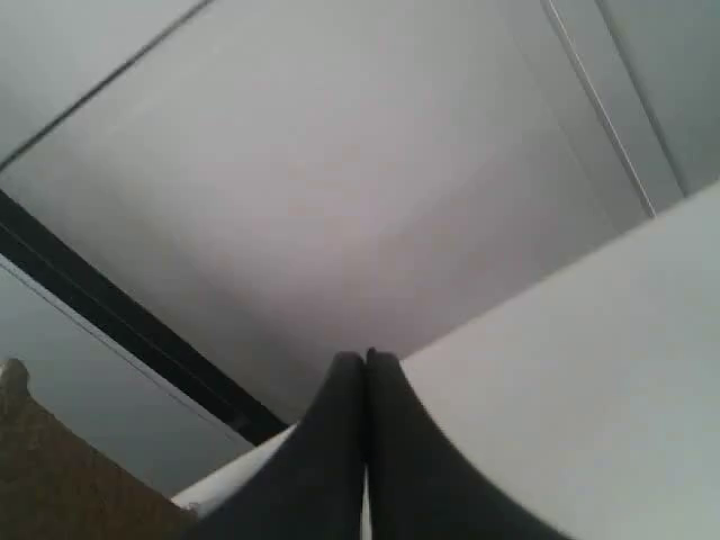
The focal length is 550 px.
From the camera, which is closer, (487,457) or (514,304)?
(487,457)

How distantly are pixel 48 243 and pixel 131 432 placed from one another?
33.6cm

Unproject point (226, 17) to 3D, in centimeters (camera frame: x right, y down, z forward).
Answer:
(-17.2, -29.8, 73.0)

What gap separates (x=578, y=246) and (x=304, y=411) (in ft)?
1.952

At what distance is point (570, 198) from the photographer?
87.2cm

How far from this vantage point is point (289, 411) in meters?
1.090

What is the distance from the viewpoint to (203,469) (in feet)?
3.218

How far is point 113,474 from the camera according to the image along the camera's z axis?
451mm

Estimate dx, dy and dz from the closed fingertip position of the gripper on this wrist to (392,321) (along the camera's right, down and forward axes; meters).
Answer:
(0.059, 0.104, 0.863)

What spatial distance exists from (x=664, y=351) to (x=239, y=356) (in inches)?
30.06

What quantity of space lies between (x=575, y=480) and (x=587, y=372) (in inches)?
3.43

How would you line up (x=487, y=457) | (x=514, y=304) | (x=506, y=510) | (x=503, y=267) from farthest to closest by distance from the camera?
(x=503, y=267) → (x=514, y=304) → (x=487, y=457) → (x=506, y=510)

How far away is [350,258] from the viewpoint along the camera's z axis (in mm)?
914

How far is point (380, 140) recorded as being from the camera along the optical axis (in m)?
0.815

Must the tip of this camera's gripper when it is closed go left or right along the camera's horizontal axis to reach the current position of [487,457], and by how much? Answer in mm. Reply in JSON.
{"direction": "right", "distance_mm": 96}

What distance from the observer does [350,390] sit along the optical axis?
3.80 inches

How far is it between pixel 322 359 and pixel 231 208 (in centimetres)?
33.9

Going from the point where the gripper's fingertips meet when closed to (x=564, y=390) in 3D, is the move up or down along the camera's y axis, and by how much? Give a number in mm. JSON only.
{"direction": "down", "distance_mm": 79}

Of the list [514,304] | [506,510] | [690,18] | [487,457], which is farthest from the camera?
[690,18]

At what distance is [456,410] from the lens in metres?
0.475

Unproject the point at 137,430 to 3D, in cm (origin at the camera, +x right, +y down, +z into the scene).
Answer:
(-36.6, 30.8, 92.8)

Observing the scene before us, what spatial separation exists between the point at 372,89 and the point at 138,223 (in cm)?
41.8

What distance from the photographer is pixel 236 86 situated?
2.534 feet

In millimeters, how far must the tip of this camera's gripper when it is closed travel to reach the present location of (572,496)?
306

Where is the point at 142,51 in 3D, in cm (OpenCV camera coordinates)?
(-28.9, -25.9, 74.7)

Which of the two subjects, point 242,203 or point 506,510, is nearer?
point 506,510

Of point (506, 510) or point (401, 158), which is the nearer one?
point (506, 510)
